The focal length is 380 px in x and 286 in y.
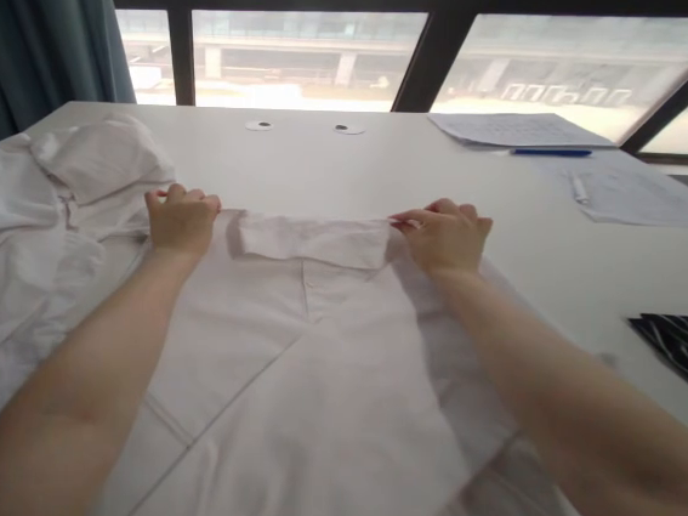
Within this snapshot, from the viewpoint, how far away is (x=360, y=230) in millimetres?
496

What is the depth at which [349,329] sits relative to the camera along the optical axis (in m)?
0.407

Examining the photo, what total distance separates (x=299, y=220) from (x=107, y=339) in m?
0.304

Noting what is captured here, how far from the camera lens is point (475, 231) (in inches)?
19.01

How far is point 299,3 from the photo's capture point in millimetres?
1143

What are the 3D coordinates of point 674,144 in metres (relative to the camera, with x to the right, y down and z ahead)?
(1.061, -0.531, 1.652)

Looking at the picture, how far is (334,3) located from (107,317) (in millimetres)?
1427

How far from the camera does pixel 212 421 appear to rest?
0.995 ft

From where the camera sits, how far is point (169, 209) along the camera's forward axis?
0.381 m

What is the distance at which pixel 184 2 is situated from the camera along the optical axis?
0.914 meters

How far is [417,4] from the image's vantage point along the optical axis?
1.130 m

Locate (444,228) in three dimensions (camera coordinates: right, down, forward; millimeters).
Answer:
(101, -45, 464)

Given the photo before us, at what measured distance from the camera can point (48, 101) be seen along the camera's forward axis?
91.8 centimetres

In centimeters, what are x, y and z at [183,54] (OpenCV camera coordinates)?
(-49.9, -88.4, 106.3)
